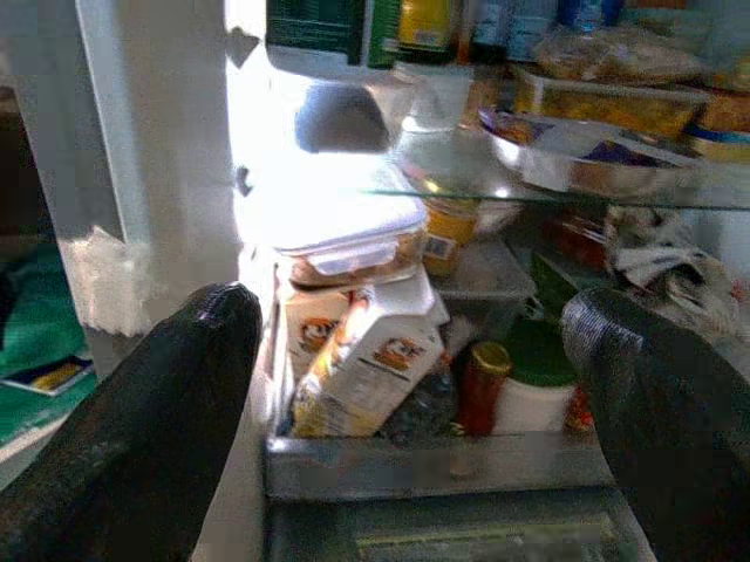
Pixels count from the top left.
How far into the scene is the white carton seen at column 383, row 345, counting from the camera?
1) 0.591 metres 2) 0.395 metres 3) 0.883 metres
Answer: 2
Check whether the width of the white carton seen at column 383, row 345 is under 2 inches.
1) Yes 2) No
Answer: 2
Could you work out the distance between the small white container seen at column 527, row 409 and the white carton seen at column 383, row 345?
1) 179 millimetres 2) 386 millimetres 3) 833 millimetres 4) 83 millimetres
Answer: 1
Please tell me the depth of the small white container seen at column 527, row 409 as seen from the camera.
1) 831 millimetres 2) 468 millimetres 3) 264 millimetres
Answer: 2
